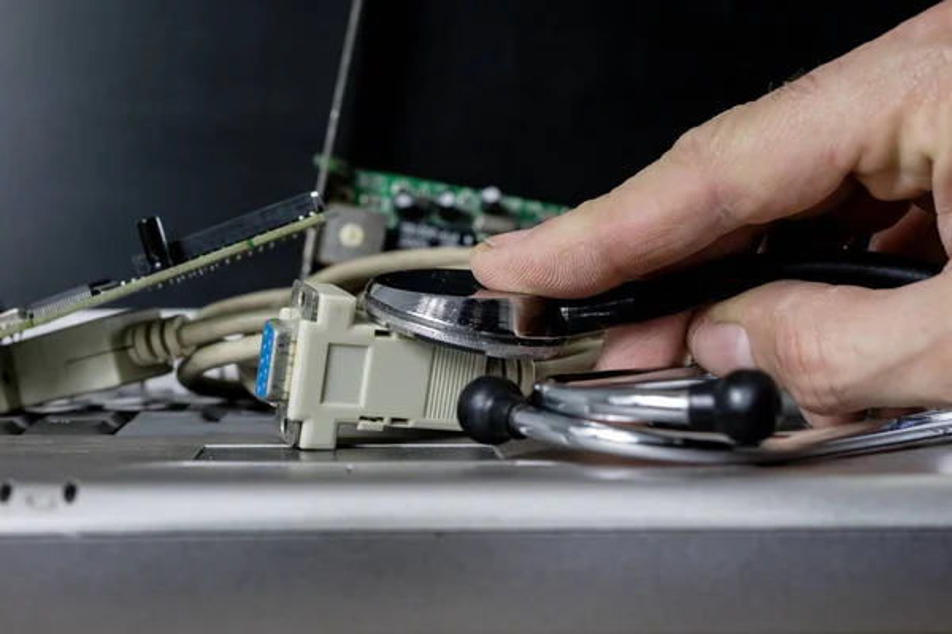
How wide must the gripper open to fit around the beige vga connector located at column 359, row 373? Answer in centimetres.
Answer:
2.9 centimetres
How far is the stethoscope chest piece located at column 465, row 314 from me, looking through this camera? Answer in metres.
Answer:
0.287 metres
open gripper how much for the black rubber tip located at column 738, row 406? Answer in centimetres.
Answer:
1.2 centimetres
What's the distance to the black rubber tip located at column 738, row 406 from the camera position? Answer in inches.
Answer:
9.7 inches
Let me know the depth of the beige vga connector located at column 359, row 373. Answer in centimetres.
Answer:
29.2 centimetres
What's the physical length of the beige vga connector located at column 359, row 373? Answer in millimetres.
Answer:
52 millimetres
